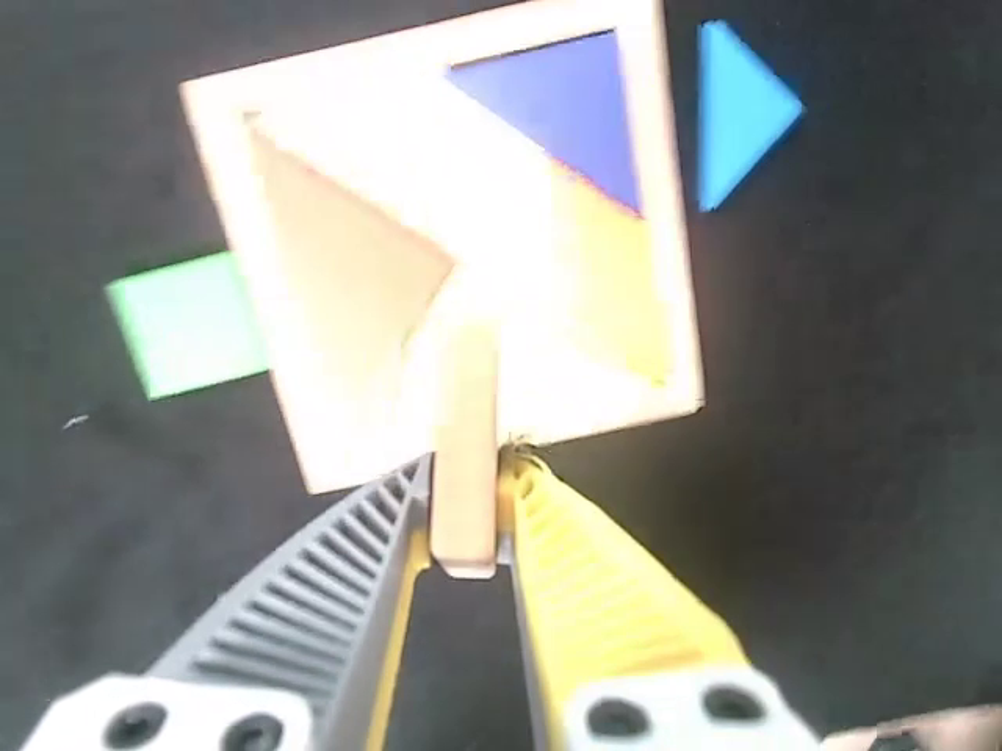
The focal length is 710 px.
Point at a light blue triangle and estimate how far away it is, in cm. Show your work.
Position in the image: (738, 110)
Edge pixels: (699, 115), (801, 116)
Size in pixels = √((801 − 699)² + (116 − 115)²) = 102 px
Physical size ≈ 2.7 cm
Distance = focal length × physical size ÷ size in pixels = 710 × 2.7 ÷ 102 = 18.8 cm
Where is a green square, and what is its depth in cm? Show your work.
Position in the image: (187, 321)
Edge pixels: (126, 343), (251, 308)
Size in pixels = √((251 − 126)² + (343 − 308)²) = 130 px
Physical size ≈ 3.9 cm
Distance = focal length × physical size ÷ size in pixels = 710 × 3.9 ÷ 130 = 21.3 cm
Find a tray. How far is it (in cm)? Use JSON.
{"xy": [674, 235], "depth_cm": 19.9}
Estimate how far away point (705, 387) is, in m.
0.216
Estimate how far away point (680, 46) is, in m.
0.184
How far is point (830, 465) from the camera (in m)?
0.225
